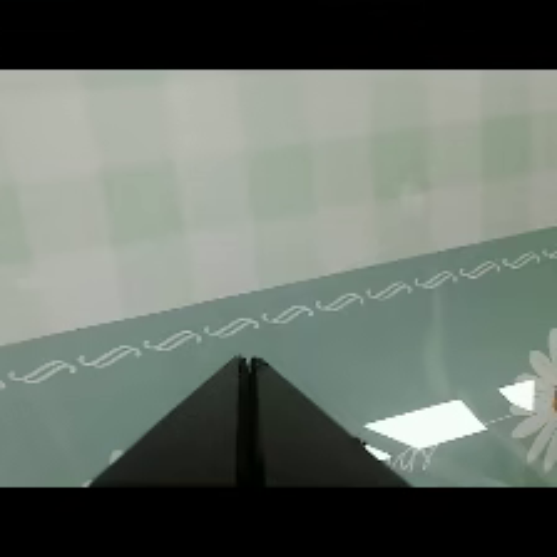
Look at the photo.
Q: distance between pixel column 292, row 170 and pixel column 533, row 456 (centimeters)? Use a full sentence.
Taking depth into account, pixel column 292, row 170 and pixel column 533, row 456 are 29.2 cm apart.
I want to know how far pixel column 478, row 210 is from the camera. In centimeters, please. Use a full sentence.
The depth at pixel column 478, row 210 is 38.7 cm.
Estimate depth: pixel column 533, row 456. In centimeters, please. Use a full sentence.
The z-distance from the camera to pixel column 533, row 456 is 44.9 cm.
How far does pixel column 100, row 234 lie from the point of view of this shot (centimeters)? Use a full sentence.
Relative to the camera, pixel column 100, row 234 sits at a depth of 30.6 cm.
